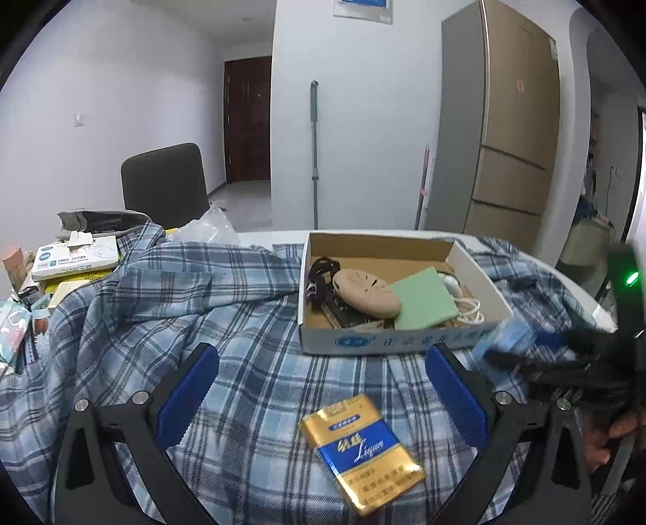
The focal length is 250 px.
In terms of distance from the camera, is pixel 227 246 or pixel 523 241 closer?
pixel 227 246

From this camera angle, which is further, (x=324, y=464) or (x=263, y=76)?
(x=263, y=76)

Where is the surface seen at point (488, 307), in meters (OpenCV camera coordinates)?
(0.215, 0.045, 0.267)

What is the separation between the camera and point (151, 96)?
1.411 metres

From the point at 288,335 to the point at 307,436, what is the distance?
115mm

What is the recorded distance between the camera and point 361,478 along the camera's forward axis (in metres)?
0.115

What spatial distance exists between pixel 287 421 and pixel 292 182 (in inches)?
52.53

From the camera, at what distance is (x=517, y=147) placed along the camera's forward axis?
0.735 metres

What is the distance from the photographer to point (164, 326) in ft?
0.724

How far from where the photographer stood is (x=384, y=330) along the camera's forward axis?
8.13 inches

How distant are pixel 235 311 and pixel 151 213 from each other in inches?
32.46

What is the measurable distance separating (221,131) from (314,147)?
9.968ft

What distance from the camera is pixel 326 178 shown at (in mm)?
1328

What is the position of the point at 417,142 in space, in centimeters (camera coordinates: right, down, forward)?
(54.2, -74.3, 120.3)

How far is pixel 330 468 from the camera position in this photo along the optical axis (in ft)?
0.406

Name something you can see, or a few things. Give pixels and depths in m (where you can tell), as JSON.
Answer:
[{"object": "fridge", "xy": [504, 133], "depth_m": 0.715}, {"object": "dark chair", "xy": [165, 186], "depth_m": 0.781}, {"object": "mop handle", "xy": [314, 153], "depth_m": 1.233}, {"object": "blue plaid shirt", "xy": [161, 315], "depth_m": 0.229}, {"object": "tissue box", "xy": [76, 254]}, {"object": "pack", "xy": [504, 339], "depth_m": 0.164}]

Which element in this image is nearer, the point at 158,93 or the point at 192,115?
the point at 158,93

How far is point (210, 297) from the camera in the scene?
0.848ft
